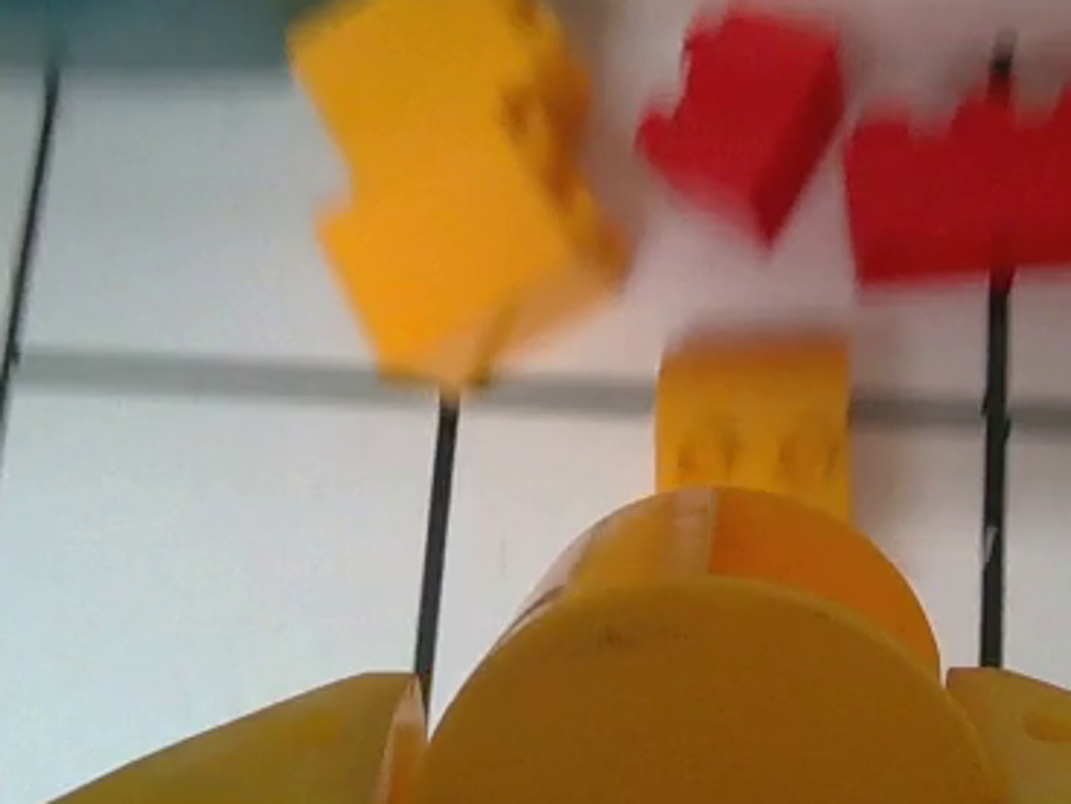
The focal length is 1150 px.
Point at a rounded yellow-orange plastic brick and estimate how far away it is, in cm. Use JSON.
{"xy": [720, 802], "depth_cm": 6.9}
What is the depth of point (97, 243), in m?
0.240
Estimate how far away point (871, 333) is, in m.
0.205
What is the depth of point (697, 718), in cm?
6.9
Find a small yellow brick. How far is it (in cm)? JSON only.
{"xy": [755, 418], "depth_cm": 18.7}
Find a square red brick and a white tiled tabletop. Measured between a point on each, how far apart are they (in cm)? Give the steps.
Square red brick: at (743, 120), depth: about 18.5 cm
White tiled tabletop: at (196, 569), depth: about 22.2 cm
Offset in the image plane: about 13.1 cm
Depth offset = 22.2 - 18.5 = 3.7 cm
Distance = sqrt(offset in the image plane^2 + depth offset^2) = sqrt(13.1^2 + 3.7^2) = 13.6 cm
